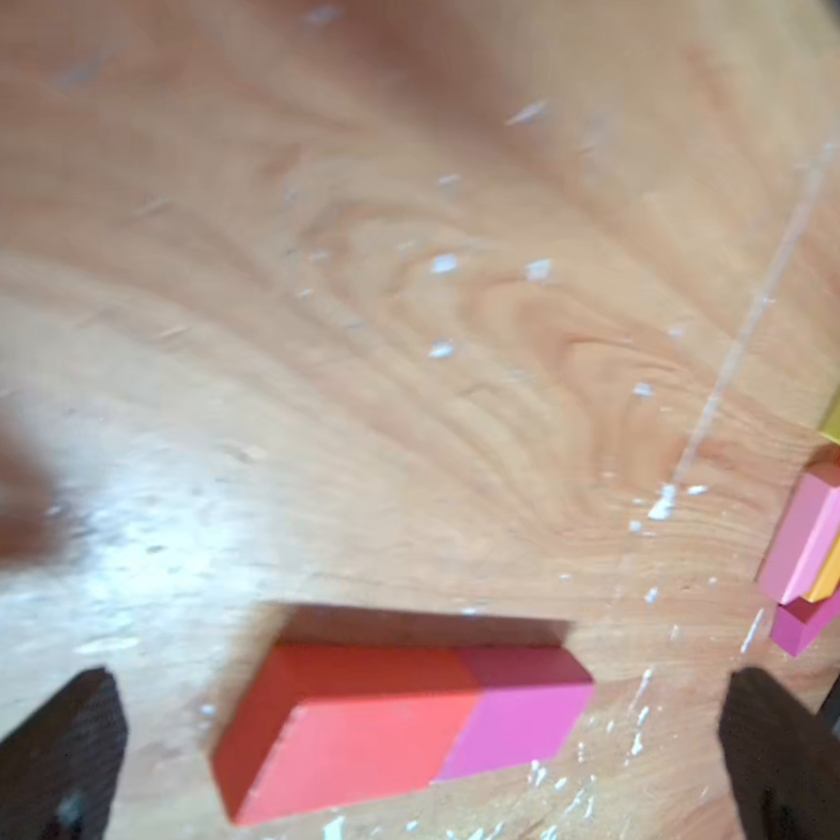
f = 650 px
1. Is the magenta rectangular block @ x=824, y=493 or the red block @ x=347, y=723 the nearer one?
The red block
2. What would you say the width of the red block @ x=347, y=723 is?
0.04 m
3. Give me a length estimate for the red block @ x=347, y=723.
0.06 m
